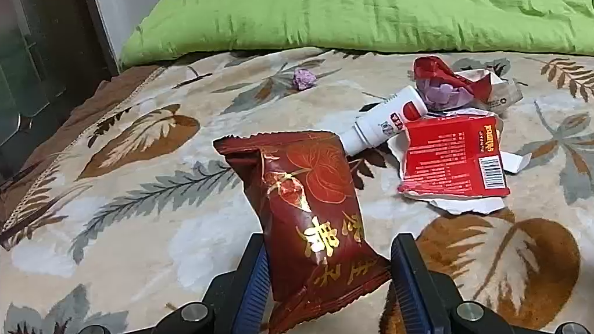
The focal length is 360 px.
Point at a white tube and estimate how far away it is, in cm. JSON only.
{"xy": [385, 121], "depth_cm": 29.6}
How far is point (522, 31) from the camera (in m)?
0.489
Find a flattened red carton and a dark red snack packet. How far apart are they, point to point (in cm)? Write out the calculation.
Flattened red carton: pixel (454, 162), depth ≈ 27.8 cm
Dark red snack packet: pixel (309, 217), depth ≈ 10.5 cm
Offset across the image ≈ 10.6 cm
Depth offset = 27.8 - 10.5 = 17.3 cm
Straight-line distance = sqrt(offset across the image^2 + depth offset^2) = sqrt(10.6^2 + 17.3^2) = 20.3 cm
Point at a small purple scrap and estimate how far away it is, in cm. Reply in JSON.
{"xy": [304, 79], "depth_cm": 45.4}
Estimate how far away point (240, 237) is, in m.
0.249
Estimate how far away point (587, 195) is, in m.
0.237
